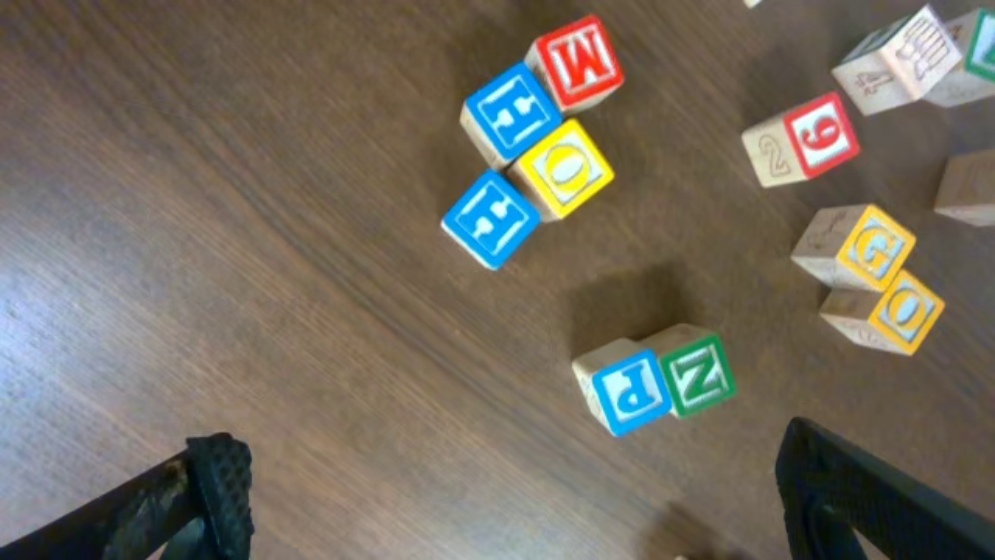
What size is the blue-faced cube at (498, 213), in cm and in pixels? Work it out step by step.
Actual span ≈ 3.0 cm
Edges: (465, 248), (517, 194)
Apparent span = √((517 - 465)² + (248 - 194)²) = 75 px
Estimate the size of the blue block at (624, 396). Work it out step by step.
Actual span ≈ 2.9 cm
Edges: (602, 407), (662, 379)
Apparent span = √((662 - 602)² + (407 - 379)²) = 66 px
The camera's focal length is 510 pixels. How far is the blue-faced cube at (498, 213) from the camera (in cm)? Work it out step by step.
Depth = focal length · actual span / apparent span = 510 · 3.0 / 75 = 20.4 cm
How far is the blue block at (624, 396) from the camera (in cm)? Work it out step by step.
Depth = focal length · actual span / apparent span = 510 · 2.9 / 66 = 22.4 cm
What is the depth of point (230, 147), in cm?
21.8
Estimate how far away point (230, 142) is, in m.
0.218
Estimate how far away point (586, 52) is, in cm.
20.7
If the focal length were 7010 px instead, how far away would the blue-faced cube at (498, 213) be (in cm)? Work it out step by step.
Depth = focal length · actual span / apparent span = 7010 · 3.0 / 75 = 280.4 cm
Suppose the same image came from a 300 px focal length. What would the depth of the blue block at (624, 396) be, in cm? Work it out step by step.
Depth = focal length · actual span / apparent span = 300 · 2.9 / 66 = 13.2 cm
